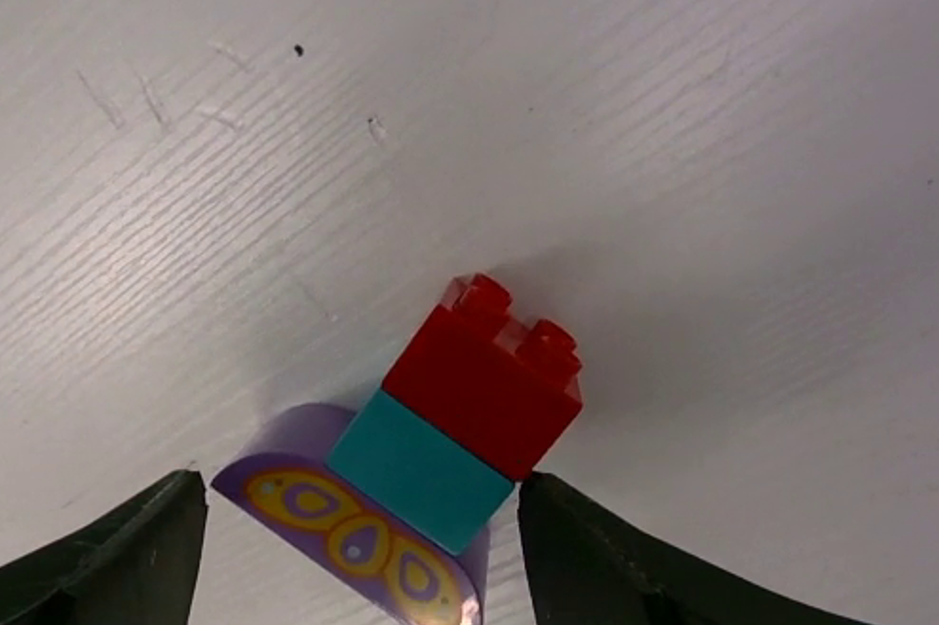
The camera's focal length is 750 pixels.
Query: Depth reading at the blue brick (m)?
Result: 0.138
